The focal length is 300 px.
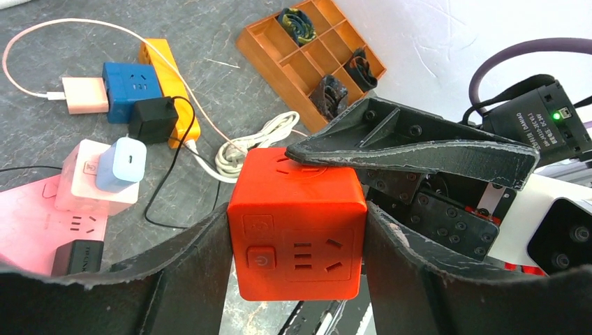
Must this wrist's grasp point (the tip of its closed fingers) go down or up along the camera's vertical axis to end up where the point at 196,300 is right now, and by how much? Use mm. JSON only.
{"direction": "down", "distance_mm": 20}

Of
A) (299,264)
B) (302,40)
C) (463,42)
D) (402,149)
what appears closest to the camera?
(299,264)

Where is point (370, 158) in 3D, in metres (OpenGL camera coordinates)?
(0.034, 0.005, -0.149)

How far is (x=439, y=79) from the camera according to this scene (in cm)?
76.7

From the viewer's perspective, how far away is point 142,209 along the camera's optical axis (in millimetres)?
391

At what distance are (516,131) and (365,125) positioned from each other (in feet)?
0.376

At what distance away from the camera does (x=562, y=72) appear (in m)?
0.634

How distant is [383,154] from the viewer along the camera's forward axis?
150 millimetres

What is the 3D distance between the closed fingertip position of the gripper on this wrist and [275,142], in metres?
0.398

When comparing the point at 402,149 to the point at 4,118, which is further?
the point at 4,118

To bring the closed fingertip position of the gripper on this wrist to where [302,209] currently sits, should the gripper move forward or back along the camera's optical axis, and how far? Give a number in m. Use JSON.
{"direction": "back", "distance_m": 0.029}

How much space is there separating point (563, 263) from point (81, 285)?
0.215 metres

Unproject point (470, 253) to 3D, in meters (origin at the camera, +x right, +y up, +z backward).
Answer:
(0.103, -0.052, -0.183)

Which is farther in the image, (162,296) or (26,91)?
(26,91)

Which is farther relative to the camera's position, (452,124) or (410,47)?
(410,47)

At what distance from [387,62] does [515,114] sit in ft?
2.127

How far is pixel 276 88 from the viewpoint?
60.3cm

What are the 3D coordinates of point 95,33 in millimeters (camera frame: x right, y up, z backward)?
(-300, 198, -438)

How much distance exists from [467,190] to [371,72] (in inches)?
26.88

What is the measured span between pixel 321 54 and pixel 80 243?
58.8cm

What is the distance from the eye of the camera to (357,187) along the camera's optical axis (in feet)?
0.430

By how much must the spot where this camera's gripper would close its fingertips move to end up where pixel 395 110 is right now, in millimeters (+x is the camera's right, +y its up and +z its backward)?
(59, 53, -32)

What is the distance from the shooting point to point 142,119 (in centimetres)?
35.2

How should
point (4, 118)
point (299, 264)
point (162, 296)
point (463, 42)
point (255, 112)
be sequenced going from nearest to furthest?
point (162, 296), point (299, 264), point (4, 118), point (255, 112), point (463, 42)

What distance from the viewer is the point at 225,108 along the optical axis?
524mm

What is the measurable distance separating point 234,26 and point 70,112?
362mm

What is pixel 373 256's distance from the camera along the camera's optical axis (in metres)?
0.113
